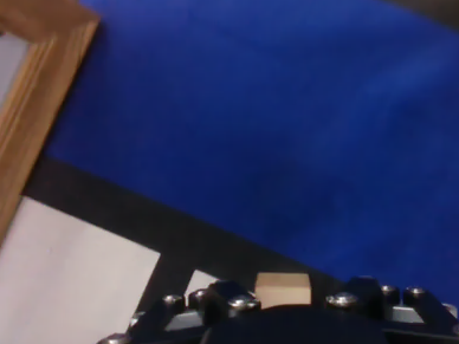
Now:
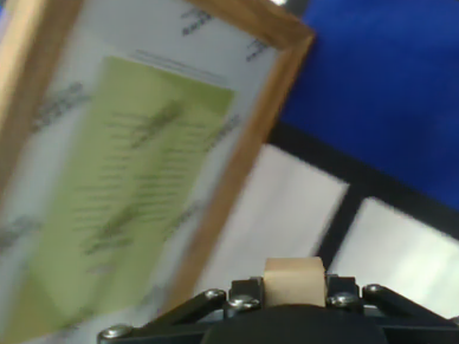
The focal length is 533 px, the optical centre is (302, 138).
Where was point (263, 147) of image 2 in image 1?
[21, 204]
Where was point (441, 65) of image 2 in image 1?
[294, 64]
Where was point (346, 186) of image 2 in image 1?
[156, 256]
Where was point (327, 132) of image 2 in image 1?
[127, 174]
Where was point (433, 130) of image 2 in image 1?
[289, 161]
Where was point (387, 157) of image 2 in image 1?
[223, 207]
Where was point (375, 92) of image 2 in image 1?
[199, 108]
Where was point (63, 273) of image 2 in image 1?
out of view
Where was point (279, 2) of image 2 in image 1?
out of view
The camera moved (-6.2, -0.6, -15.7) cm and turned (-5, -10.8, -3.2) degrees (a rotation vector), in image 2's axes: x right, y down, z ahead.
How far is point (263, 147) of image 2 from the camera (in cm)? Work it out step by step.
In image 1: (21, 204)
Lens distortion: small
Corrected for the turn = (21, 204) rotated by (5, 10.8, 3.2) degrees = (139, 142)
Parallax in x = 139 - 263 = -124 px
Pixels from centre = 139 - 302 = -163 px
Depth = (focal length · move right - pixels from centre · move ahead) / parallax = (533 · (-6.2) - (-163) · (-15.7)) / (-124) = (-3304.6 - 2559.1) / (-124) = -5863.7 / (-124) = 47.3 cm
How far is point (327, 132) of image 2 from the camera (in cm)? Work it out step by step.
In image 1: (127, 174)
Lens distortion: small
Corrected for the turn = (127, 174) rotated by (5, 10.8, 3.2) degrees = (233, 120)
Parallax in x = 233 - 327 = -94 px
Pixels from centre = 233 - 302 = -69 px
Depth = (focal length · move right - pixels from centre · move ahead) / parallax = (533 · (-6.2) - (-69) · (-15.7)) / (-94) = (-3304.6 - 1083.3) / (-94) = -4387.9 / (-94) = 46.7 cm
